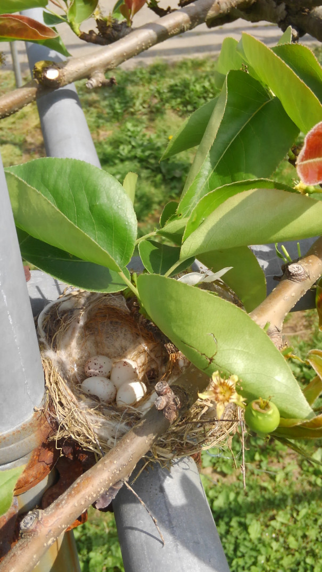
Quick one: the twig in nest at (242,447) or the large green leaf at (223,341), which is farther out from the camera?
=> Out of the large green leaf at (223,341) and the twig in nest at (242,447), the one further from the camera is the twig in nest.
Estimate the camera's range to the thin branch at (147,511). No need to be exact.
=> From the viewpoint of this photo, the thin branch at (147,511) is 35 centimetres away.
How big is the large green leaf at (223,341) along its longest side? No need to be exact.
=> The length of the large green leaf at (223,341) is about 9 centimetres.
